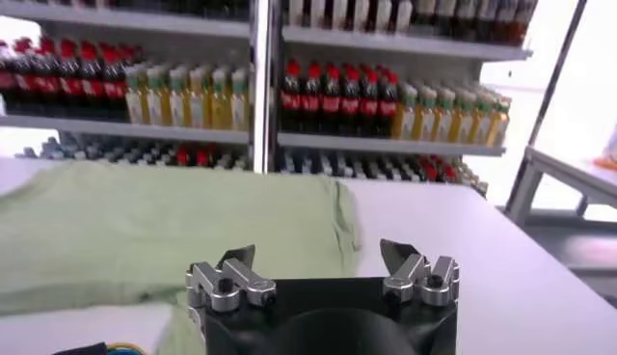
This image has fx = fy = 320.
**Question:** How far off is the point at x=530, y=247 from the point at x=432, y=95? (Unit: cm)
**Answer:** approx. 54.1 cm

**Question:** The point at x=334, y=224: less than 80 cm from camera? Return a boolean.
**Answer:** true

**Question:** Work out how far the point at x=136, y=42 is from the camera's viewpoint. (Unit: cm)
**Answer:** approx. 89.6 cm

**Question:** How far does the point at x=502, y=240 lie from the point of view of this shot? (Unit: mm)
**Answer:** approx. 444 mm

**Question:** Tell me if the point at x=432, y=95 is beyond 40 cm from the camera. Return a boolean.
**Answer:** true

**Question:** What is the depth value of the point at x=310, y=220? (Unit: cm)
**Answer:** approx. 44.2 cm

